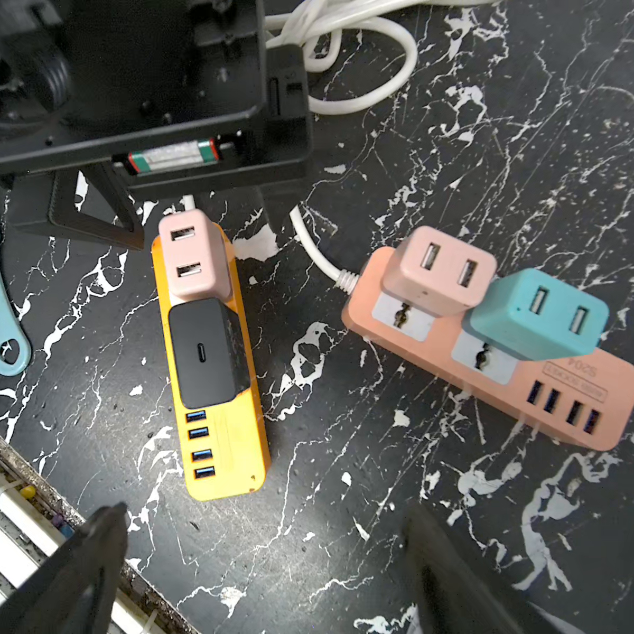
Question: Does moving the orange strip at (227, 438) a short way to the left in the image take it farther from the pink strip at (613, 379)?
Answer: yes

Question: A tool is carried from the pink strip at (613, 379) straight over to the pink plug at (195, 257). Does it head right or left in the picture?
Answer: left

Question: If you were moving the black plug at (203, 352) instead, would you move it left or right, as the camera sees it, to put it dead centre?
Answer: right

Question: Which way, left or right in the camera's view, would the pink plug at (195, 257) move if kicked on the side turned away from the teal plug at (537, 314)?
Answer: right

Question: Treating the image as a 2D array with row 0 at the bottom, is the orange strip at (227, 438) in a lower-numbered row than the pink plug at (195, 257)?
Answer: yes

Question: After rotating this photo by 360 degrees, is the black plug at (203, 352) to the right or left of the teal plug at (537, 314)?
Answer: left

